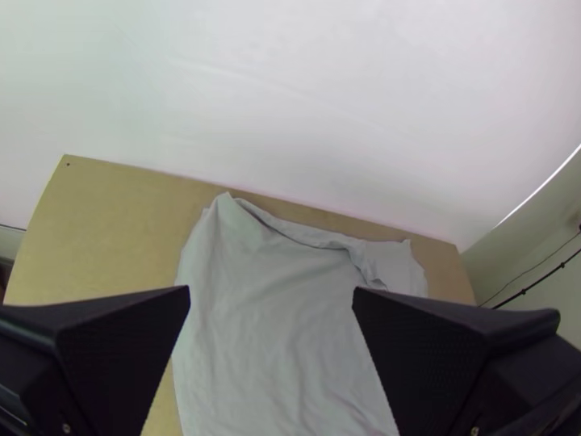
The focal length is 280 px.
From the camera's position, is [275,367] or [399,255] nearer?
[275,367]

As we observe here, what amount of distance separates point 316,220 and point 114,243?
43.0 centimetres

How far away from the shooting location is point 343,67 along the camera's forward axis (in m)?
0.41

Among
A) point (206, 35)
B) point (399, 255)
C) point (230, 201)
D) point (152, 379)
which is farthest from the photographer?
point (399, 255)

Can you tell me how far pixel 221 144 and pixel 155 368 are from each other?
1.561ft

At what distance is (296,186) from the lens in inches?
24.50

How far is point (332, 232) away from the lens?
63.7 cm

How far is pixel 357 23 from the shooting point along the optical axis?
344 millimetres

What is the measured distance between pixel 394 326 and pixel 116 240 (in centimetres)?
45.0

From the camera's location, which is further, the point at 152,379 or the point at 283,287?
the point at 283,287

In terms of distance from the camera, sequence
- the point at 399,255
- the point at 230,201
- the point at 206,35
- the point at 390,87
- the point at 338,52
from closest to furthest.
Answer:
the point at 206,35 → the point at 338,52 → the point at 390,87 → the point at 230,201 → the point at 399,255

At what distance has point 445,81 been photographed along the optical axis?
0.43 meters

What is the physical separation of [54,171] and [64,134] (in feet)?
0.25

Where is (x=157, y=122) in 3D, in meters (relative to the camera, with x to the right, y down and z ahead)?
(-0.232, -0.171, 0.434)

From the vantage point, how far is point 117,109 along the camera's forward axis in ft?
1.28

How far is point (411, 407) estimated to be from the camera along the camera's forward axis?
6.2cm

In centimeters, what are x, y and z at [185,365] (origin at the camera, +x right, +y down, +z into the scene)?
(-14.8, 21.3, 34.0)

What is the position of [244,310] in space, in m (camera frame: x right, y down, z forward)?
(-0.073, 0.152, 0.436)

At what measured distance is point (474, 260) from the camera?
1292mm

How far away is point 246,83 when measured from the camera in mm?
409

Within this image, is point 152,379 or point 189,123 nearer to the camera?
point 152,379

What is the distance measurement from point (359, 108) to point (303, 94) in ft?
0.37

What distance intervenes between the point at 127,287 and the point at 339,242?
44.2cm
